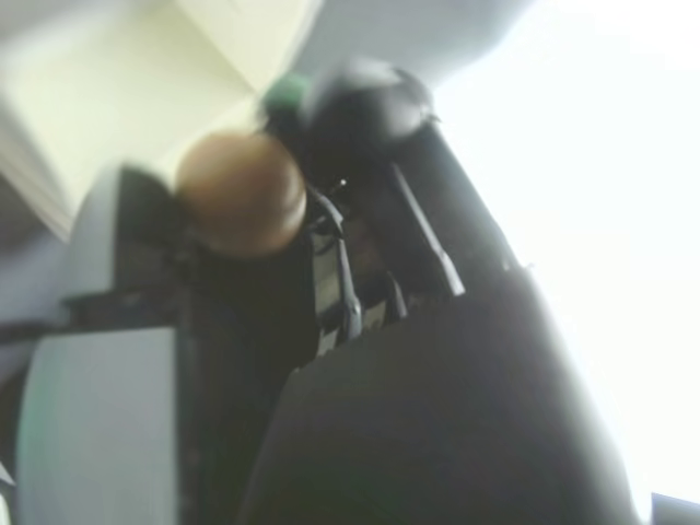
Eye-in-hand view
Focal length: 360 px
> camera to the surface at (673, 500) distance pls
Depth: 46.1 cm.
